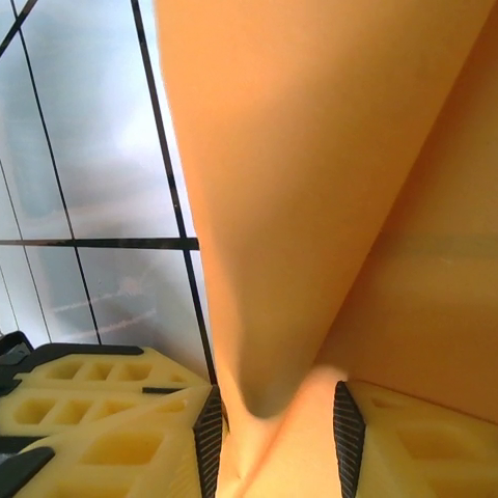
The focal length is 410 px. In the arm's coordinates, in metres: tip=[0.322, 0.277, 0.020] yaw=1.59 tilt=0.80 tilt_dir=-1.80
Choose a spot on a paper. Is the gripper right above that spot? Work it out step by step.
Paper: pixel (354, 156)
Spot straight below the gripper: (293, 395)
Gap right in the image ≈ 0.017 m
Gap up in the image ≈ 0.055 m
Image right, in the arm's axes = (cos(yaw), sin(yaw)) = (cos(1.59), sin(1.59)) = (-0.019, 1.000)
Image up, in the arm's axes = (-sin(yaw), cos(yaw)) = (-1.000, -0.019)
Move = gap right * image right + gap up * image up = 0.017 * (-0.019, 1.000) + 0.055 * (-1.000, -0.019) = (-0.055, 0.016) m
New position = tip + move = (0.322, 0.277) + (-0.055, 0.016) = (0.267, 0.293) m
Length of the move = sqrt((-0.055)^2 + 0.016^2) = 0.057 m
Lined up (within 0.02 m)? 0.057 >= 0.02, so no
